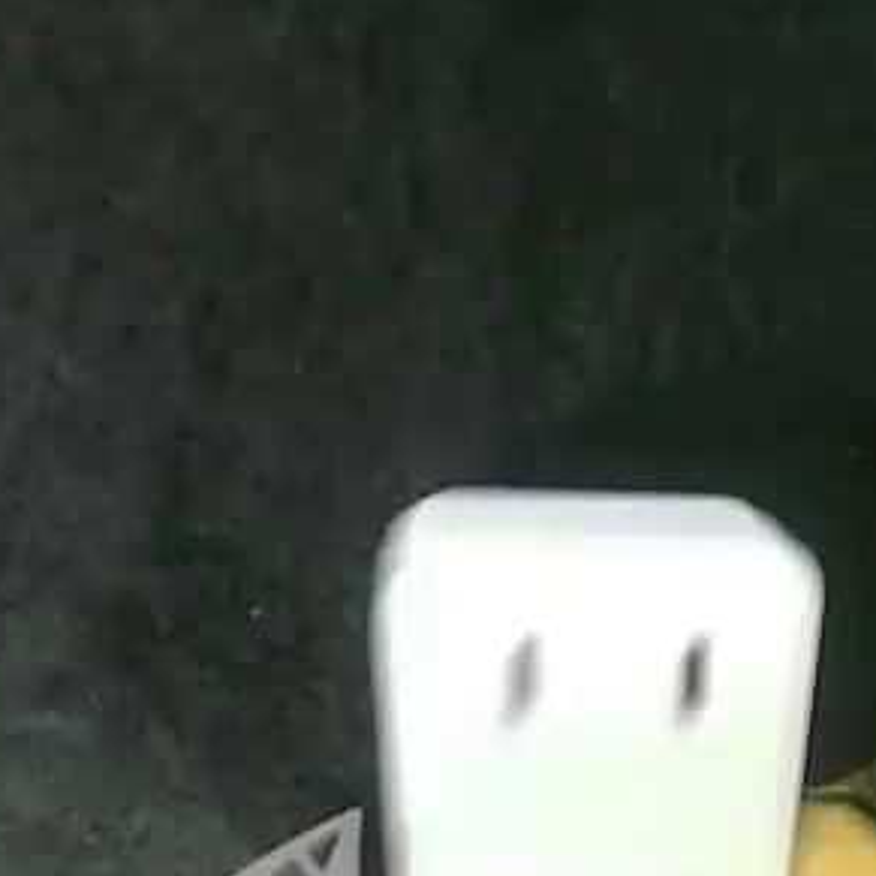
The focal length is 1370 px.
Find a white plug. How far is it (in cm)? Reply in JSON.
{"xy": [591, 660], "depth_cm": 9.9}
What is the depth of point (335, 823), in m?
0.12
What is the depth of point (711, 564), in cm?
9.6
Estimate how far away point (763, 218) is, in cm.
10.7
